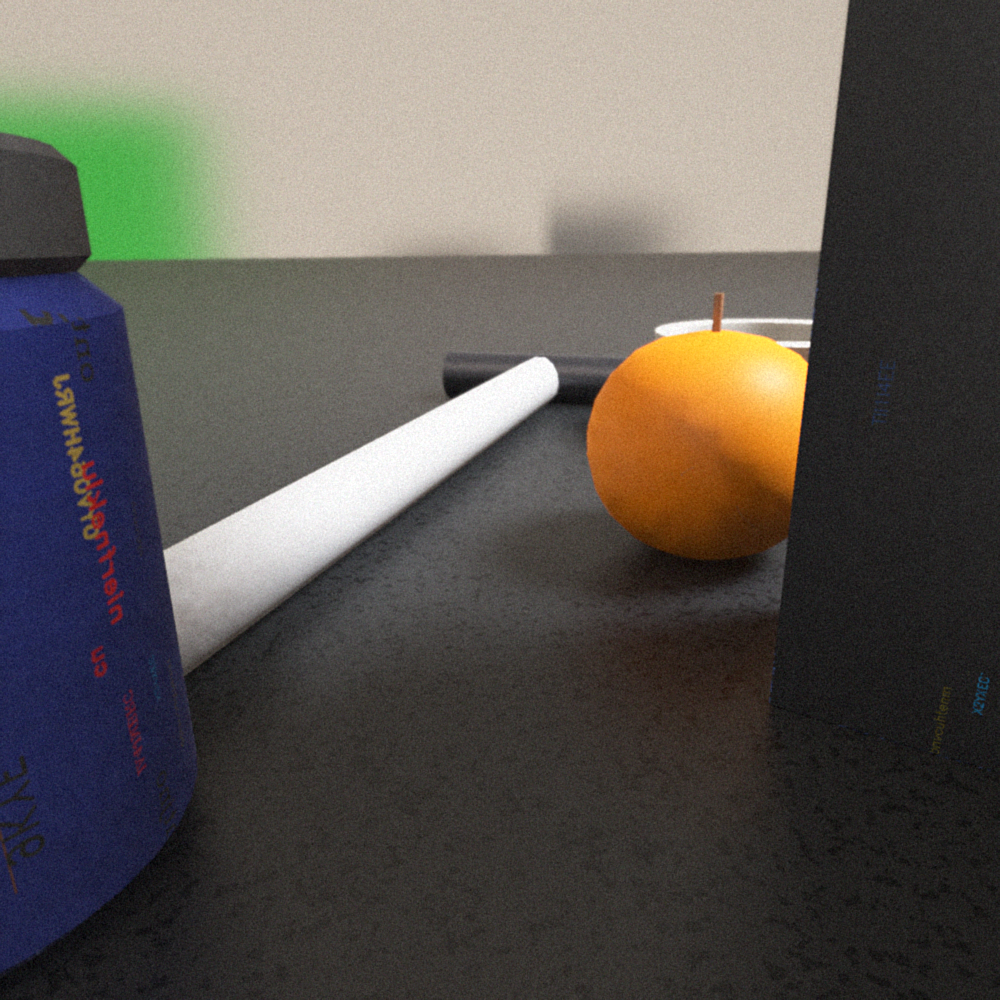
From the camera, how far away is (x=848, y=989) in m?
0.095

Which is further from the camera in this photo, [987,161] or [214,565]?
[214,565]

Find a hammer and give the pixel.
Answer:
(359, 494)

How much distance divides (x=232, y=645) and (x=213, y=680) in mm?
15

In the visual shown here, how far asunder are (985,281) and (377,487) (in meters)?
0.159

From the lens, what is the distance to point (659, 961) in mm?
99

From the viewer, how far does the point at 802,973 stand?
97 millimetres

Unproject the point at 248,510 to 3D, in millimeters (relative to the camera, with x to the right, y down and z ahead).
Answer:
(-62, 3, 190)

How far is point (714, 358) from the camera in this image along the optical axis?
0.639 ft

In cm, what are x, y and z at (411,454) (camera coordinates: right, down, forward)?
(-2.9, -1.5, 25.4)

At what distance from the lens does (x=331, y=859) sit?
0.116m

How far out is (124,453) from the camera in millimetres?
101

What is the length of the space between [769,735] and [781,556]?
9.0 cm

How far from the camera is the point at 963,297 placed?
0.116 meters

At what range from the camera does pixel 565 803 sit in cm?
12.7

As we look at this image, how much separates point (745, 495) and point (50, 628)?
151 millimetres

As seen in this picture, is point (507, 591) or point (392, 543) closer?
point (507, 591)
